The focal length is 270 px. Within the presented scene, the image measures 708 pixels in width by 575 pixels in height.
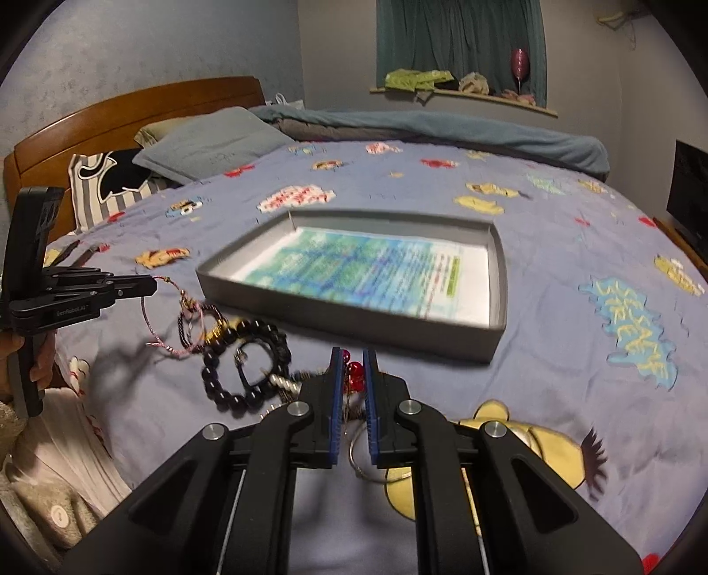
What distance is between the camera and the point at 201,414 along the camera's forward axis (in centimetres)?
17.7

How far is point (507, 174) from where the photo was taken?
0.643 m

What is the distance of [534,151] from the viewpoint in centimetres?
84.3

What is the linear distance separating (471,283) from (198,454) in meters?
0.260

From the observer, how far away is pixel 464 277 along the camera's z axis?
260 millimetres

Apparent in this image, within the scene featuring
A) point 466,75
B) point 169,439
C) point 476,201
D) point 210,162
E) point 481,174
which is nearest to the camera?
point 169,439

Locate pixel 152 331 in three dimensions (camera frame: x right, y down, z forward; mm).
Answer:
(-218, 45, 241)

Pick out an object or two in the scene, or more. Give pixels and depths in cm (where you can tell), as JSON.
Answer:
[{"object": "blue cartoon-print bedspread", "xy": [553, 274], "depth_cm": 25.2}, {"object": "wooden headboard", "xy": [133, 111]}, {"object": "grey pillow", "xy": [213, 142], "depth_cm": 88.6}]

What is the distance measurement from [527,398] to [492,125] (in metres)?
1.228

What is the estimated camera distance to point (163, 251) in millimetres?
388

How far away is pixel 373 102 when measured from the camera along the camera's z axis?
1.969m

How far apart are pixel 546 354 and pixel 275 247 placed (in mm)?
344

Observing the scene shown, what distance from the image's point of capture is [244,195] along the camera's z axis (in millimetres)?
592

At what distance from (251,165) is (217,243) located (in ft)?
1.926

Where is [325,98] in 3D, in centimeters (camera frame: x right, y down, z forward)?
(-23.4, -178.4, 207.6)

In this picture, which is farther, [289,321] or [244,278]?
[244,278]

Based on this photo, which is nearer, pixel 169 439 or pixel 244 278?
pixel 169 439

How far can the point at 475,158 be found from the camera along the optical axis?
0.826 meters
